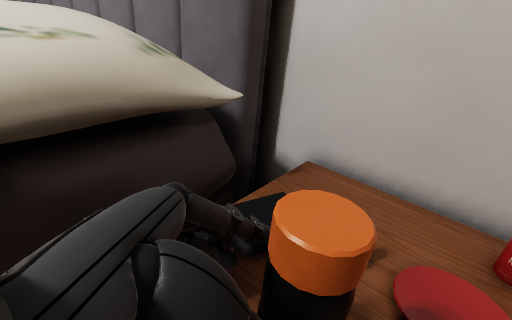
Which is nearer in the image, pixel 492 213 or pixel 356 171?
pixel 492 213

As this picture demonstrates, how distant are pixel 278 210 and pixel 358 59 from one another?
17.00 inches

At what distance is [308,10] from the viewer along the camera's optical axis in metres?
0.502

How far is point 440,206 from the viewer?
17.94 inches

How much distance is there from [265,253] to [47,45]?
12.64 inches

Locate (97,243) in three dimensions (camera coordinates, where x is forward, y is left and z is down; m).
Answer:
(0.068, 0.040, 0.021)

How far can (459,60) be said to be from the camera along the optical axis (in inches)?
15.16

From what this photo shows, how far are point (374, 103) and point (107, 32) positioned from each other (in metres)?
0.417

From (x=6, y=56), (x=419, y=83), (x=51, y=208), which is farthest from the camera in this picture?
(x=419, y=83)

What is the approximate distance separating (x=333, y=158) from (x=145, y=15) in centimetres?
55.2

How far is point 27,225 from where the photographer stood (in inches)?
11.58

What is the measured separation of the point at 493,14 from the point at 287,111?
352 millimetres

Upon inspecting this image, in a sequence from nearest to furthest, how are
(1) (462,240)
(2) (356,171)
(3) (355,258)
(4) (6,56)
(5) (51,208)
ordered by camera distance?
(3) (355,258) < (4) (6,56) < (5) (51,208) < (1) (462,240) < (2) (356,171)

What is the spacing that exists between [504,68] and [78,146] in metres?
0.573

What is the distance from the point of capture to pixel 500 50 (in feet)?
1.167

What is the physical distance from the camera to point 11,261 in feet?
0.944

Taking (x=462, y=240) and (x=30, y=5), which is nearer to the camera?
(x=30, y=5)

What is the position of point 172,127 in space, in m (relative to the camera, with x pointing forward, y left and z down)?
(0.454, 0.140, -0.055)

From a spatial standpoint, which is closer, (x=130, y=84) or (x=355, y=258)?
(x=355, y=258)

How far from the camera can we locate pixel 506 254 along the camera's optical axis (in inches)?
12.77

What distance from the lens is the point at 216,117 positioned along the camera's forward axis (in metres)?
0.590

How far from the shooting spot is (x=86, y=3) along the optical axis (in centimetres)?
81.6

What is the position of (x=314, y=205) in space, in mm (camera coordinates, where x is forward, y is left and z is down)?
(133, -29, 22)
